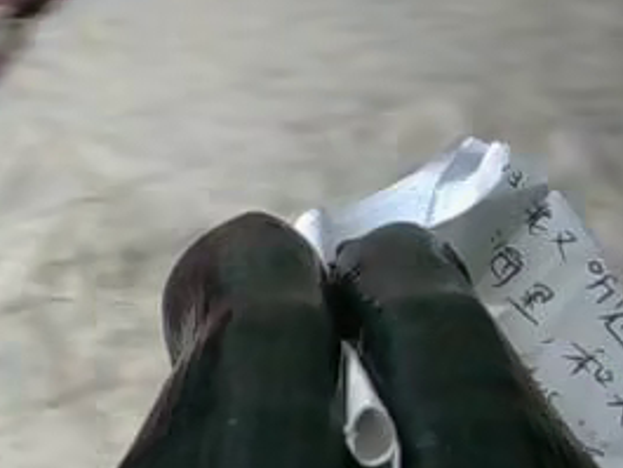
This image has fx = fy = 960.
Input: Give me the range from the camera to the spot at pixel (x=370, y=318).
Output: 78 mm
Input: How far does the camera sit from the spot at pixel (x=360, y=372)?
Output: 72 mm
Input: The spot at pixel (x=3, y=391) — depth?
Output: 558 mm
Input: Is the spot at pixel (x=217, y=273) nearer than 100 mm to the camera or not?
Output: yes
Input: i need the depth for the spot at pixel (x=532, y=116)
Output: 808 mm
